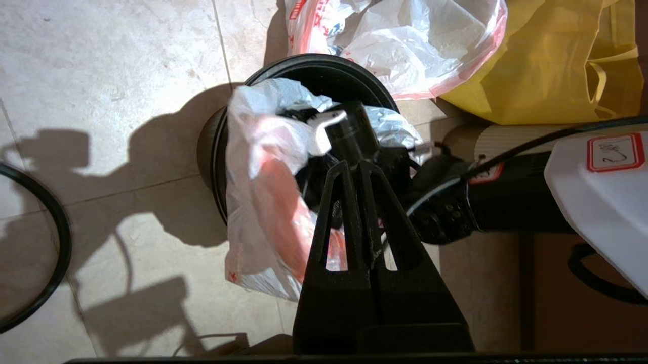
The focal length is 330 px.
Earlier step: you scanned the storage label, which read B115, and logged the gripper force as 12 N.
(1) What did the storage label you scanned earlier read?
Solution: B115
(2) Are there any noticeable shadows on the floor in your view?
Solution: Yes, strong dark shadows fall across the tiles on the left side.
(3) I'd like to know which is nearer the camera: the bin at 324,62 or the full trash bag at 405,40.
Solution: The bin
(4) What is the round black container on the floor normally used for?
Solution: Holding rubbish
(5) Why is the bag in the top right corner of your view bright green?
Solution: It isn't green; the bag in the top right corner is yellow.
